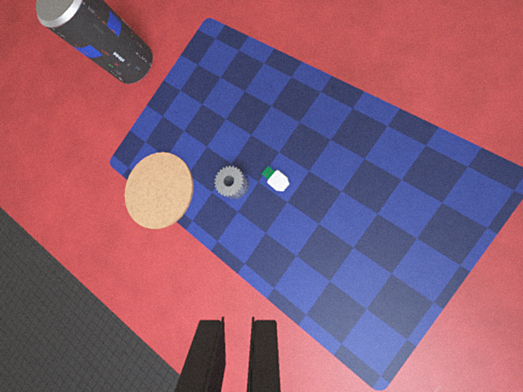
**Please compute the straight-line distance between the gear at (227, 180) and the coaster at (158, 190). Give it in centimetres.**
9.9 cm

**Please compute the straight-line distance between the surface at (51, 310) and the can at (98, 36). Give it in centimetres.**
126.0 cm

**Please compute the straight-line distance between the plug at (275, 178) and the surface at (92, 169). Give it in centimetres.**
27.5 cm

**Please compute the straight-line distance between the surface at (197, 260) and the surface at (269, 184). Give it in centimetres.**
12.5 cm

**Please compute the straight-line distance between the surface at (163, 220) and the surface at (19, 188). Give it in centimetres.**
27.3 cm

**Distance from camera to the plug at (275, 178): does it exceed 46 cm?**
No

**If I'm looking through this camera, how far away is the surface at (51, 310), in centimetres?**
117.1 cm

